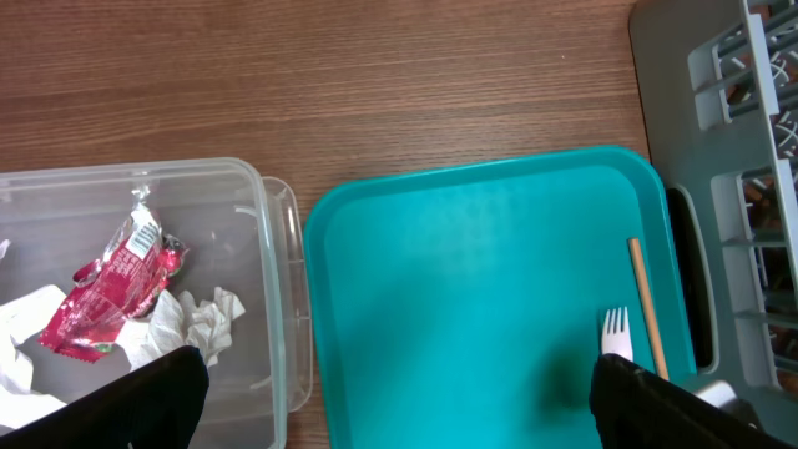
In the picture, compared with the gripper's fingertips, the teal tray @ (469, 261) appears higher.
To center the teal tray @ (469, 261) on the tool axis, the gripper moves 5.9 cm right and 10.6 cm down.
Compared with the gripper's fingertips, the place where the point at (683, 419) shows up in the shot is lower.
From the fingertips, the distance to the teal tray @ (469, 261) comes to 25.4 cm.
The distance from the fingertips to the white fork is 30.7 cm.
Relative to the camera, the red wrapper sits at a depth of 29.7 cm.
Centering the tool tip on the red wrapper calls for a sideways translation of 20.6 cm left.
